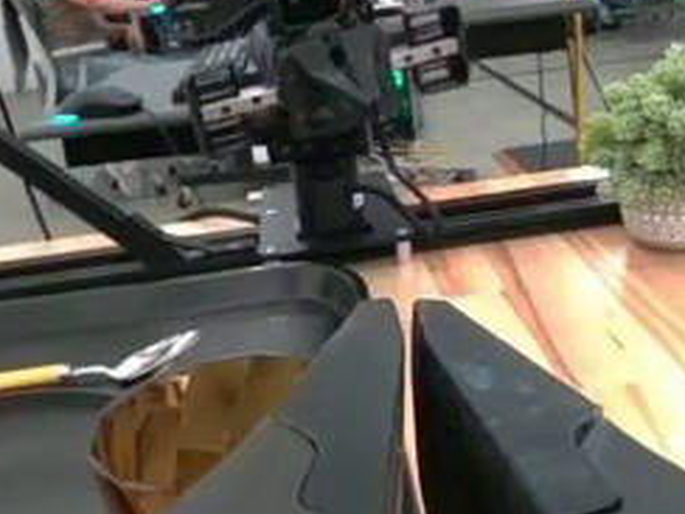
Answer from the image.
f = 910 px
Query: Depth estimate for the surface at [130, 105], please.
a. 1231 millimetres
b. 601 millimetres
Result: a. 1231 millimetres
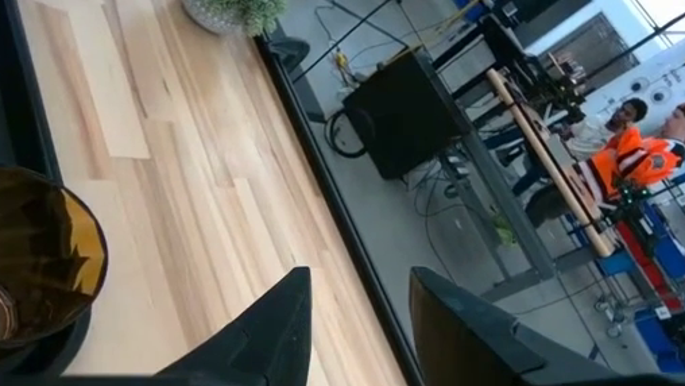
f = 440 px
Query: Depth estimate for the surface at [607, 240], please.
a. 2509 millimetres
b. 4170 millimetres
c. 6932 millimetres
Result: a. 2509 millimetres
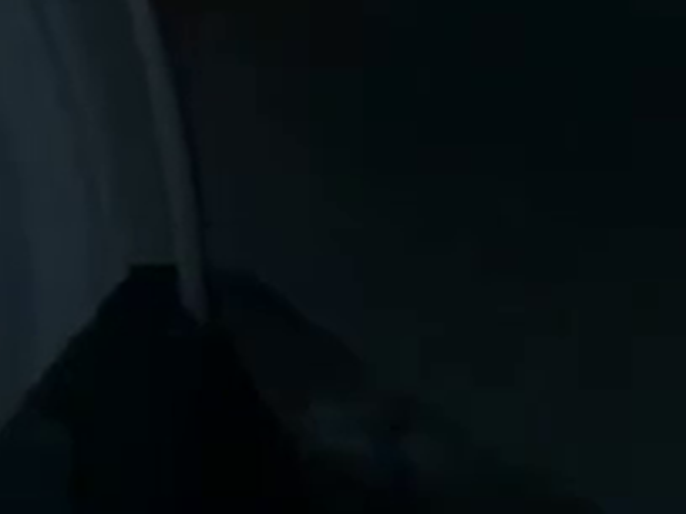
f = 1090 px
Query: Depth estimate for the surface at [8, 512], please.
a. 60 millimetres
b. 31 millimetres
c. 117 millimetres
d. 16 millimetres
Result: a. 60 millimetres
